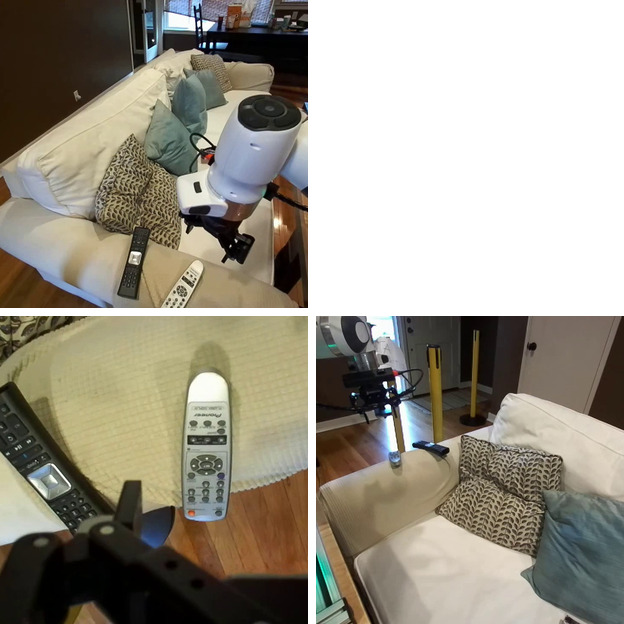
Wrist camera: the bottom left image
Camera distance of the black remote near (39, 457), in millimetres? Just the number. 338
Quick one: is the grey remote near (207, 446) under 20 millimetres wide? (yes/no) No.
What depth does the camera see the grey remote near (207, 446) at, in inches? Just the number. 13.0
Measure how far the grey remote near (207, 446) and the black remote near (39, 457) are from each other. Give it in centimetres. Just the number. 15.5
